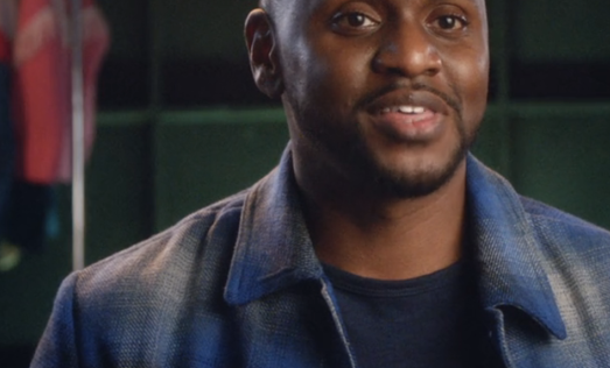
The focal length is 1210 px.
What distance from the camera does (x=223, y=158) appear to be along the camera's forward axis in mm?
3396

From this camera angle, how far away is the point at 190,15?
11.3 ft

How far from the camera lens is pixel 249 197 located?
4.25ft

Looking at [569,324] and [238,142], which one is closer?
[569,324]

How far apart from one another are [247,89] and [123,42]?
378 millimetres

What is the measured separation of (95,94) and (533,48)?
48.5 inches

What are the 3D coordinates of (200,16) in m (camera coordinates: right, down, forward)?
(-0.29, -0.47, 3.45)

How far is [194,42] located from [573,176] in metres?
1.13

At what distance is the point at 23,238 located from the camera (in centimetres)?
298

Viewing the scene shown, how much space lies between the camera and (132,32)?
3.47 m

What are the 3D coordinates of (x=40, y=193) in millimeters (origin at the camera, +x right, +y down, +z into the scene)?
(-637, 24, 2975)

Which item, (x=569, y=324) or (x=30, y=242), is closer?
(x=569, y=324)

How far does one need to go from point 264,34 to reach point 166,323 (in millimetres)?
309

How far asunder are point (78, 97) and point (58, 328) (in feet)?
6.34

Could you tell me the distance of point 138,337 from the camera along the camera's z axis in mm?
1156

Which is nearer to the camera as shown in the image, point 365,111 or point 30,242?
point 365,111

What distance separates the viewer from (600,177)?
3.38m

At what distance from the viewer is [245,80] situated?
11.2ft

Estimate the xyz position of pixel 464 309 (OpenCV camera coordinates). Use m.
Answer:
(0.16, 0.12, 1.18)

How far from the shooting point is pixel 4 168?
9.52 feet

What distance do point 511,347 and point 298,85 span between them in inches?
12.7
